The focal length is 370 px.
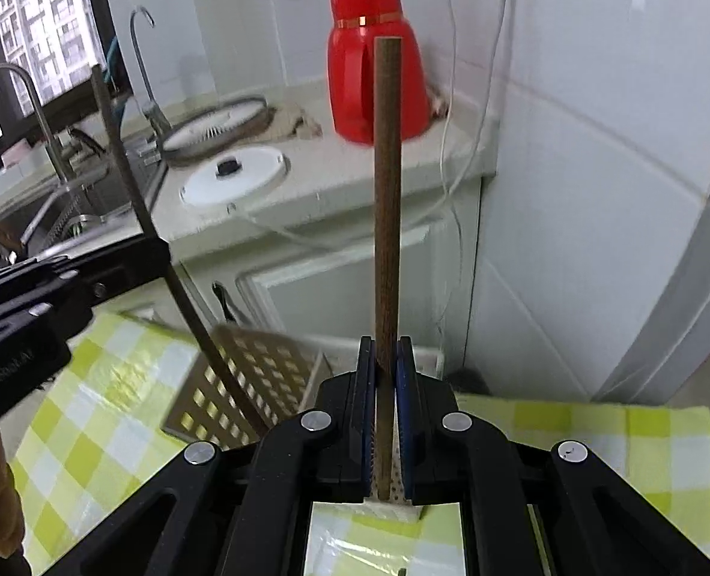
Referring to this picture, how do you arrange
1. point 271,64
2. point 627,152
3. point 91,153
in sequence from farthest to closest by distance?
1. point 91,153
2. point 271,64
3. point 627,152

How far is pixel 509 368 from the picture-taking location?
61.5cm

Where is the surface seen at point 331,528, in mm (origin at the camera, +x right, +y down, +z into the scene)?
(-22, 199, 258)

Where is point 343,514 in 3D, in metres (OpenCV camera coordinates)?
(-0.013, 0.188, 0.266)

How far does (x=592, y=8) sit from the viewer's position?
19.2 cm

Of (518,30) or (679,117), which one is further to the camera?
(518,30)

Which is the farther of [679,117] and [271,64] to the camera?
[271,64]

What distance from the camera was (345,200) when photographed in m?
0.439

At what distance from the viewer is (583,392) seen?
40.1cm

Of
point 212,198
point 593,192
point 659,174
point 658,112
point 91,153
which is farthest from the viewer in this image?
point 91,153

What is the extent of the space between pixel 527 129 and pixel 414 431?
40.1cm

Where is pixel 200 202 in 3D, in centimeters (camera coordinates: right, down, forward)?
(-19.2, -10.2, 42.0)

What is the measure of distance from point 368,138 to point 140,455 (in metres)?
0.478

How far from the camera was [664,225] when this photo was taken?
218 mm

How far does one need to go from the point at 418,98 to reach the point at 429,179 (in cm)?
11.8

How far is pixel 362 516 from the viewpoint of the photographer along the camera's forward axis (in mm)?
262

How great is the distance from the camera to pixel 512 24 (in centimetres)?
30.3

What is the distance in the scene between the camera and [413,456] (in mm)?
75

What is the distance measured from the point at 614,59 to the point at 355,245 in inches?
16.22

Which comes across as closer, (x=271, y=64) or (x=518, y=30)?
(x=518, y=30)

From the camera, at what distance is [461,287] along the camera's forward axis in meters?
0.661

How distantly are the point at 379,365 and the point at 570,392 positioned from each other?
0.448 meters

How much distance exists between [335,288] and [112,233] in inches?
13.86
